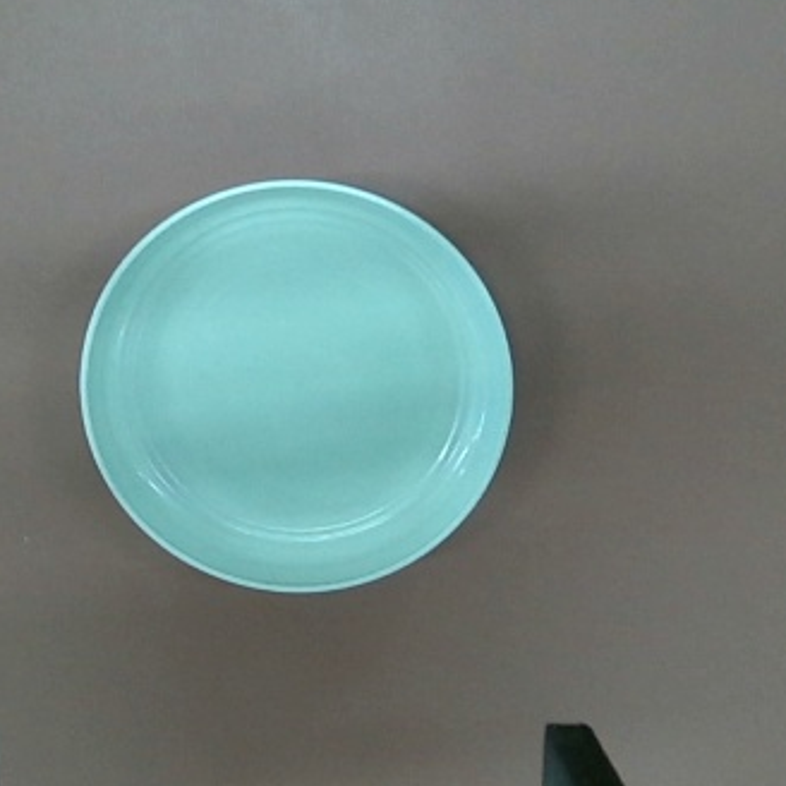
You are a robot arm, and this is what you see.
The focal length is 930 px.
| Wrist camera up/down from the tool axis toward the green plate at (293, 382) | up |
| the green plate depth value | 441mm |
